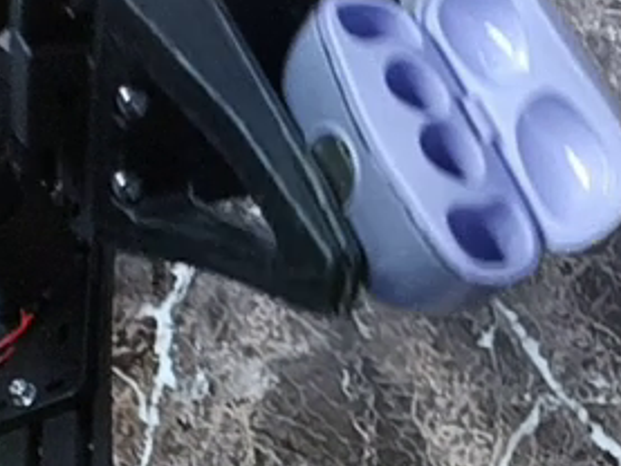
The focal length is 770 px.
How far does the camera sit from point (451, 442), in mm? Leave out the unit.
279

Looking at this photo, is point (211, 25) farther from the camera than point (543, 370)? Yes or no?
No

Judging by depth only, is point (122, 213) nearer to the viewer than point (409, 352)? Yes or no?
Yes

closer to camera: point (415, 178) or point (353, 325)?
point (415, 178)

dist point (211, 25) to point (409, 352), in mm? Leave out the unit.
201

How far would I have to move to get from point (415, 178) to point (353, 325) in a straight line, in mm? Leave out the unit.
224

